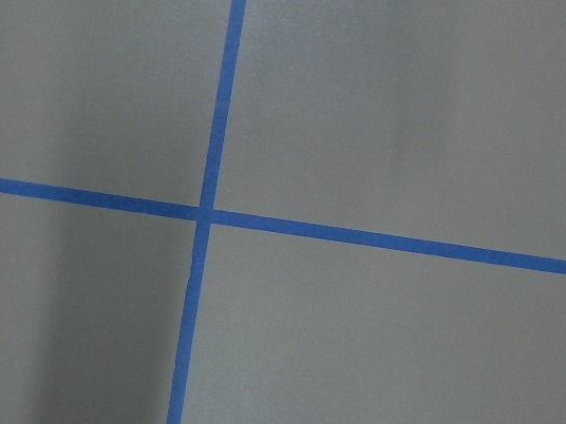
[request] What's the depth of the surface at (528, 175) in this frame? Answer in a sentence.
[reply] From the lens, the surface at (528, 175) is about 35.8 cm away.
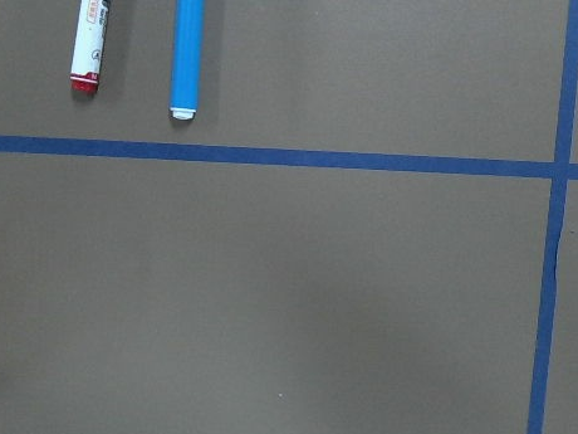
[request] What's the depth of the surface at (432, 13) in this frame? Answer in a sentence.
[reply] From the lens, the surface at (432, 13) is about 34.5 cm away.
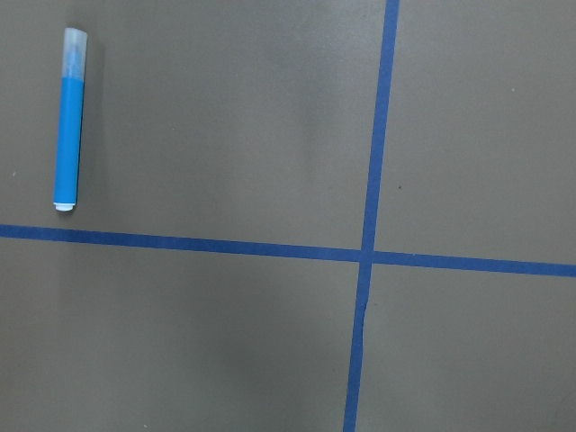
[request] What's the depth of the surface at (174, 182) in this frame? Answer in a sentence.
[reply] From the lens, the surface at (174, 182) is about 32.4 cm away.
